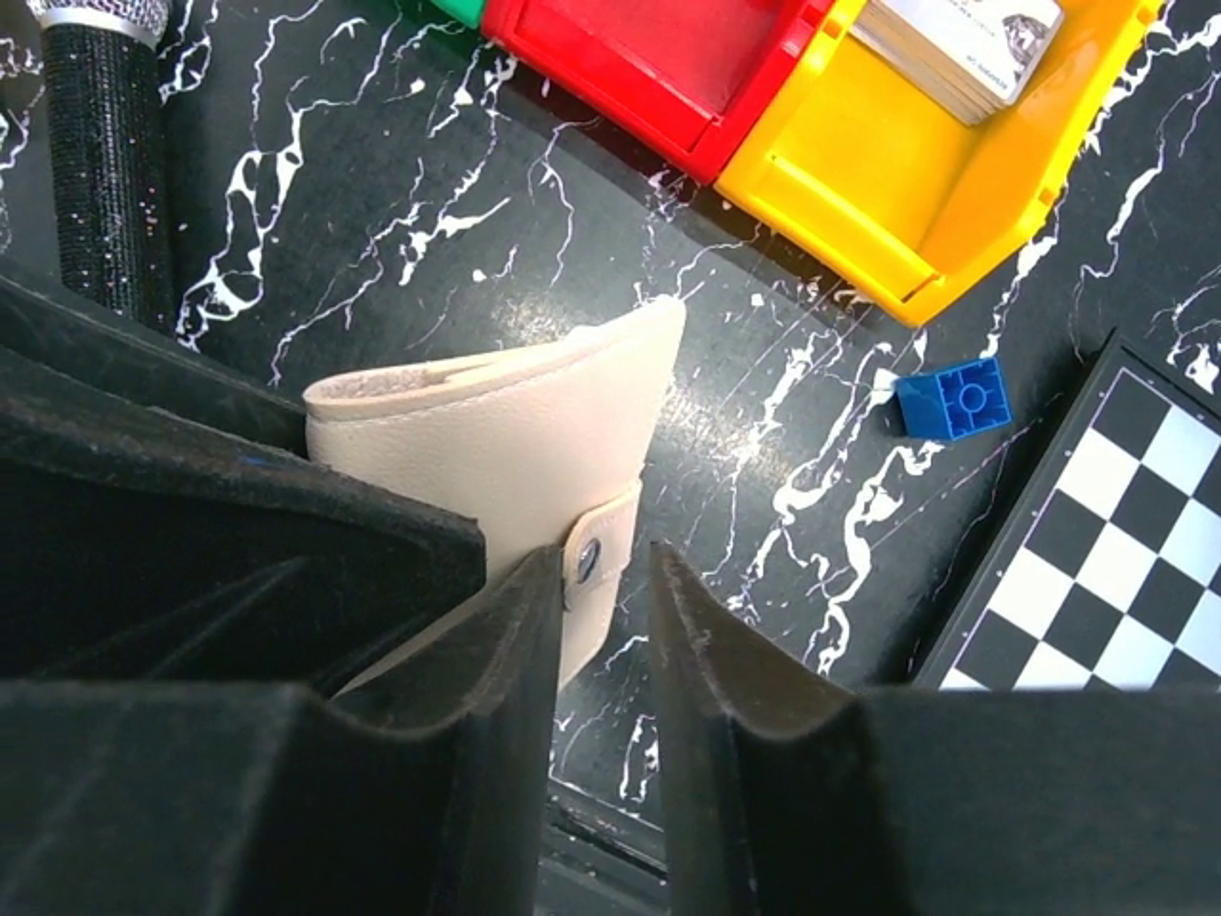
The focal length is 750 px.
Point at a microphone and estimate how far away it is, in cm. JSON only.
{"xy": [100, 42], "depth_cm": 28.7}
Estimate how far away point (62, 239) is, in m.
0.295
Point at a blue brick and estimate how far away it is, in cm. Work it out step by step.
Location: (956, 401)
Edges: (946, 369), (962, 438)
Span in pixels = √((962 - 946)² + (438 - 369)²) = 71 px
Real span ≈ 3.4 cm
Depth = focal length · real span / span in pixels = 750 · 3.4 / 71 = 35.9 cm
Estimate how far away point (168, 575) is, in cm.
8.1
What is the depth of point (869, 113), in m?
0.372
